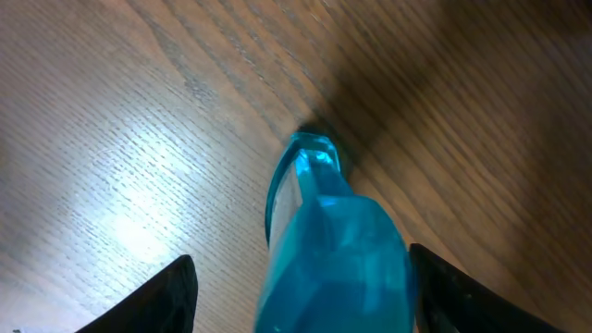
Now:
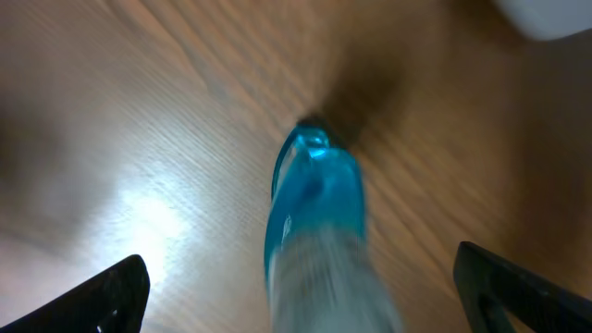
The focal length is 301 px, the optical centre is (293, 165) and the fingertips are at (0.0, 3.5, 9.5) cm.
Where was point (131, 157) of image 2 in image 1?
[93, 167]
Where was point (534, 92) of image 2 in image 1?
out of view
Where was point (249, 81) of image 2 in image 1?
[238, 74]
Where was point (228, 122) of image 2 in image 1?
[211, 126]
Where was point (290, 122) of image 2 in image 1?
[291, 125]
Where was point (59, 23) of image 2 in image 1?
out of view
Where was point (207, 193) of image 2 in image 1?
[187, 211]
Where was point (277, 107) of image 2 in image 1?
[274, 106]
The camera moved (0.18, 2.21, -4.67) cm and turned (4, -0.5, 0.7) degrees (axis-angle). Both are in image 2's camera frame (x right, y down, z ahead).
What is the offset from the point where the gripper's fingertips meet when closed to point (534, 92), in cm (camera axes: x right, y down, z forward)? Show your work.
Same point in image 1: out of view, so can't triangulate
Depth by eye ≈ 23.3 cm
Right of the camera ≈ 18.9 cm
Down from the camera ≈ -5.7 cm
Offset = (right, down, depth) - fingertips = (18.9, -5.7, 23.3) - (0.0, 3.5, 9.5) = (18.9, -9.2, 13.8) cm
Between the fingers? no
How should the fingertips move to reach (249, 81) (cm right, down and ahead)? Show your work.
Same point in image 1: (238, 74)
Lens distortion: small
With the camera's turn undone = (238, 74) rotated by (-4, 0.5, -0.7) degrees = (241, 97)
Disparity in y = 97 - 81 = 16 px
Pixels from centre = 97 - 165 = -68 px
Depth = (focal length × move down - pixels from centre × move ahead) / disparity = (301 × 2.21 - (-68) × (-4.67)) / 16 = (665.21 - 317.56) / 16 = 347.65 / 16 = 21.7 cm
Right of the camera = (x - centre x) × depth / focal length = (249 - 293) × 21.7 / 301 = -3.2 cm
Down from the camera = (y - centre y) × depth / focal length = (81 - 165) × 21.7 / 301 = -6.1 cm
Offset = (right, down, depth) - fingertips = (-3.2, -6.1, 21.7) - (0.0, 3.5, 9.5) = (-3.2, -9.6, 12.2) cm
Between the fingers? no
